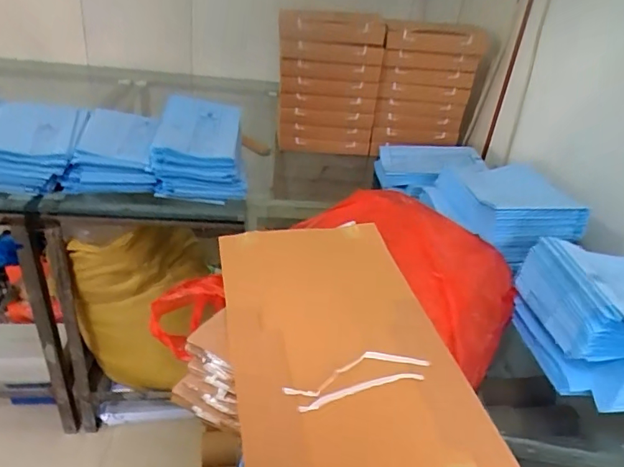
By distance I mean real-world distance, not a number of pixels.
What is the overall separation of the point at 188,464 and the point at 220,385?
1.142 m

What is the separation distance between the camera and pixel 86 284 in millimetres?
1401

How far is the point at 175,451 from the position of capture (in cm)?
160.4

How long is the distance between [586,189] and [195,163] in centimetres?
113.3

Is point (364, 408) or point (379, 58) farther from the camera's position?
point (379, 58)

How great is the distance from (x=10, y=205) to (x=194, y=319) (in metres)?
0.681

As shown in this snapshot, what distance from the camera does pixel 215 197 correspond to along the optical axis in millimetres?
1260

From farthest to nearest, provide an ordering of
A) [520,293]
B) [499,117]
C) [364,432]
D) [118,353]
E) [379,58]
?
[118,353] → [499,117] → [379,58] → [520,293] → [364,432]

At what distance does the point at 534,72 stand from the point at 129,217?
1.134 m

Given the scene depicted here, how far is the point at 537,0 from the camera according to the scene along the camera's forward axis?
118.5cm

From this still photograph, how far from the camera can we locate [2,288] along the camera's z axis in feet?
6.351

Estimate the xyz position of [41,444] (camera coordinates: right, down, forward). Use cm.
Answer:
(-90.3, 70.7, 162.1)

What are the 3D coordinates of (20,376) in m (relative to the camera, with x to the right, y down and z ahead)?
(-0.924, 0.452, 1.538)

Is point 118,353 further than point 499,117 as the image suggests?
Yes

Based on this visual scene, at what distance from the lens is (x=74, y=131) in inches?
53.70

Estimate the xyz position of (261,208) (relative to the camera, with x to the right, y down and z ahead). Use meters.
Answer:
(-0.122, -0.060, 1.173)

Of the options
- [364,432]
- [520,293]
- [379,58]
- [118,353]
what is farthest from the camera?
[118,353]

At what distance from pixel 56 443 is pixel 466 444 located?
1552 mm

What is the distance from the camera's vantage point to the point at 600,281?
670mm

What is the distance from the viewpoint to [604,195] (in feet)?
4.743

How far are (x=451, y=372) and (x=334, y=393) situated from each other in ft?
0.538

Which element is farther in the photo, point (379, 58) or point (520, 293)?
point (379, 58)

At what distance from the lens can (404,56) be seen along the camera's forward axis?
1233 millimetres
